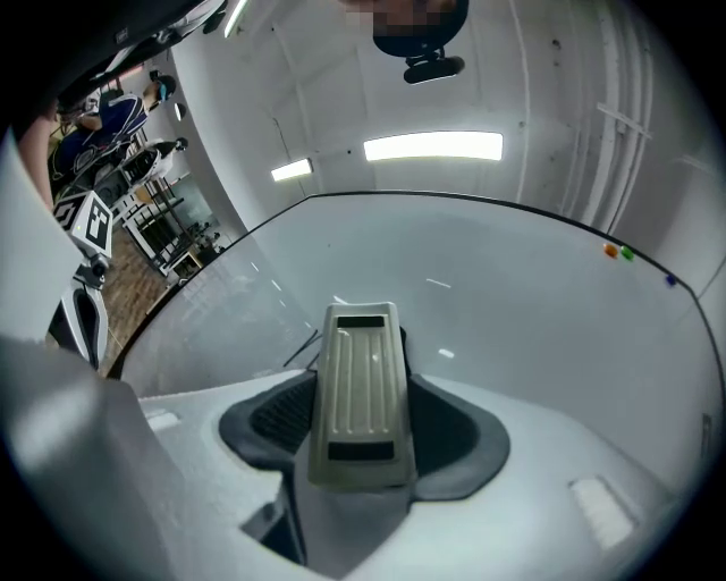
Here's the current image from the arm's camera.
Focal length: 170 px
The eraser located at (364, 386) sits 8.7 centimeters from the camera.
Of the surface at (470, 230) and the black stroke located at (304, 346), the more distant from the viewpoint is the surface at (470, 230).
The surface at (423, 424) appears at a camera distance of 6.7 centimeters.
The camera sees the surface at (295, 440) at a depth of 6.5 centimeters.
